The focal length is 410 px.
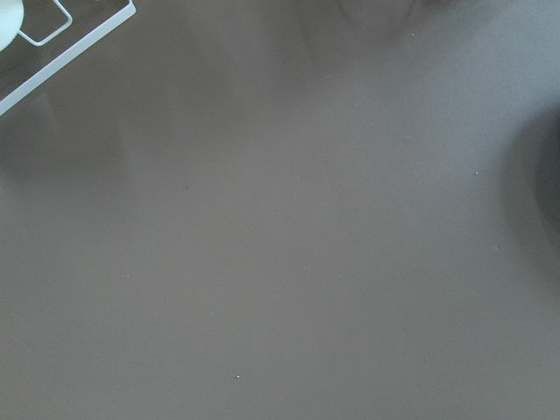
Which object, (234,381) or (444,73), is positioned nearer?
(234,381)

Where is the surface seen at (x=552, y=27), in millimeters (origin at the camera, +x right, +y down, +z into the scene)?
(287, -195, 425)

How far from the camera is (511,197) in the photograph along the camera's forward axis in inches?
15.88

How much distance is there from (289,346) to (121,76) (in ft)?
1.013

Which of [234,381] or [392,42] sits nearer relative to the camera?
[234,381]

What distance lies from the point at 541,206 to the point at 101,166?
43.3 cm

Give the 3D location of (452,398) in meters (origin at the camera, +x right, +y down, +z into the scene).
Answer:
(0.161, 0.174, 0.380)

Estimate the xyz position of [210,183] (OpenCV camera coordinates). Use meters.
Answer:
(-0.068, -0.028, 0.394)

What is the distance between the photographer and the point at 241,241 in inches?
15.33

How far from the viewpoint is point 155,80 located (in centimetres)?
40.4

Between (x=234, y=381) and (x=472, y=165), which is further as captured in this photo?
(x=472, y=165)

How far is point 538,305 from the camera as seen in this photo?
39.2 cm

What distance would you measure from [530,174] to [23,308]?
0.506 metres

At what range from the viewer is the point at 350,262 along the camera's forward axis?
39.1cm

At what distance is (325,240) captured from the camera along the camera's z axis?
0.392m

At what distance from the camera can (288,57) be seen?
0.411 meters

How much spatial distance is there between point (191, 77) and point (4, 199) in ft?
0.698

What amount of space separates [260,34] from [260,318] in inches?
11.10

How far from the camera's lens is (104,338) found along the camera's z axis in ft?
1.231

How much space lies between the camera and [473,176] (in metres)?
0.404

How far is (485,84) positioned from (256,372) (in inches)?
14.34
